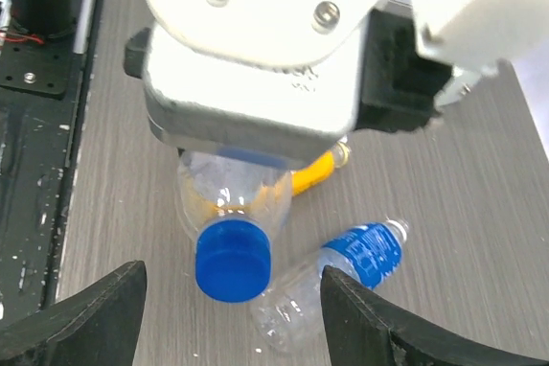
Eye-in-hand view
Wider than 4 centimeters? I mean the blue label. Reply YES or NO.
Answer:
YES
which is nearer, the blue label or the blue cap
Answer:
The blue cap
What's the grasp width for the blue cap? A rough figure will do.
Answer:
Roughly 3 centimeters
